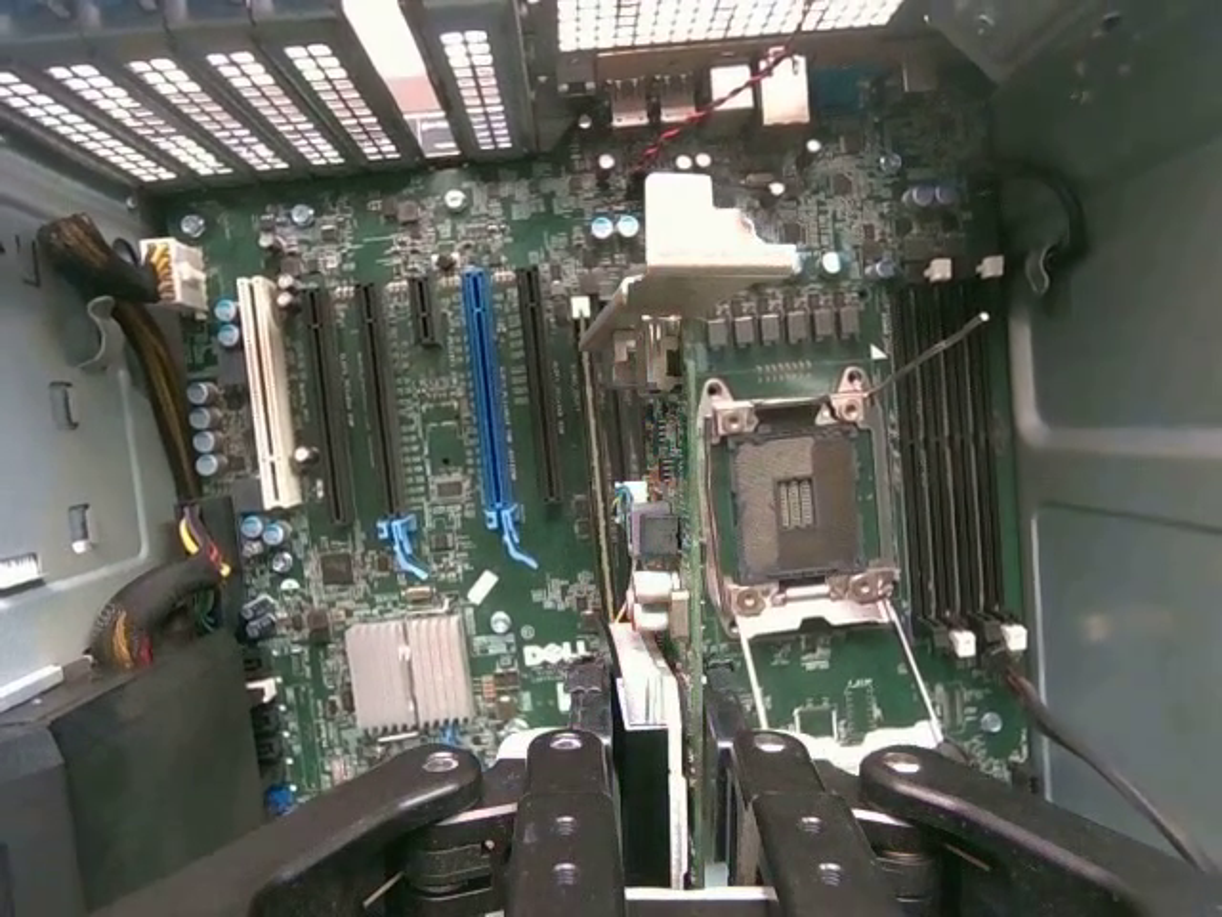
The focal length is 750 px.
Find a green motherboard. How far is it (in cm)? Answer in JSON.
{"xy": [358, 239], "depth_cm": 28.7}
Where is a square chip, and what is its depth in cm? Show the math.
Location: (795, 478)
Edge pixels: (791, 433), (803, 576)
Size in pixels = sqrt((803 - 791)^2 + (576 - 433)^2) = 144 px
Physical size: about 5.7 cm
Depth = focal length * physical size / size in pixels = 750 * 5.7 / 144 = 29.7 cm
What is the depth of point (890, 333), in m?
0.296
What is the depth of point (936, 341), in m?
0.296
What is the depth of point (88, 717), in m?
0.192
